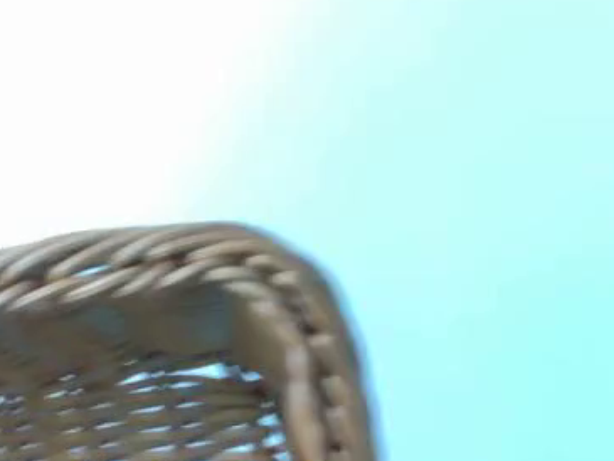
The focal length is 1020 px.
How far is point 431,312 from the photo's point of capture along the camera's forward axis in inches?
15.75

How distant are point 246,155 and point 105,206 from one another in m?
0.07

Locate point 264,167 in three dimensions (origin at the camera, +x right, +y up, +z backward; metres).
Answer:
(-0.017, 0.026, -0.424)

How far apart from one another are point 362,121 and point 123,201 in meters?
0.11

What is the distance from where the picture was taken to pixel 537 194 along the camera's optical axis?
399 mm

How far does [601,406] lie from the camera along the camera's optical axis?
38.1cm

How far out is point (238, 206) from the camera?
424mm

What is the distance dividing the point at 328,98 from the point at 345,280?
75 millimetres

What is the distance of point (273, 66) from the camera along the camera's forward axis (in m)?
0.43

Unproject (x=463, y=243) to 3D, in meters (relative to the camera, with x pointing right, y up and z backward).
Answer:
(0.061, -0.005, -0.402)

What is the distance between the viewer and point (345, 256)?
0.41m

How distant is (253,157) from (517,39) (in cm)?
11.5

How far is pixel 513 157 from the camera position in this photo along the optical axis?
403 mm

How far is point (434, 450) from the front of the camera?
1.285ft

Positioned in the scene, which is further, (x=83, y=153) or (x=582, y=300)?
(x=83, y=153)

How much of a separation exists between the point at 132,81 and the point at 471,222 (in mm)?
156

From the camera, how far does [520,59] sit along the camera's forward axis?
409mm

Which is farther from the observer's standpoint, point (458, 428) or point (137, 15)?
point (137, 15)

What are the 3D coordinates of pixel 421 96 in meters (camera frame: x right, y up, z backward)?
(0.046, 0.053, -0.415)

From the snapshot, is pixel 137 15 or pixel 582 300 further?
pixel 137 15

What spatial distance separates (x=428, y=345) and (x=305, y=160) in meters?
0.09
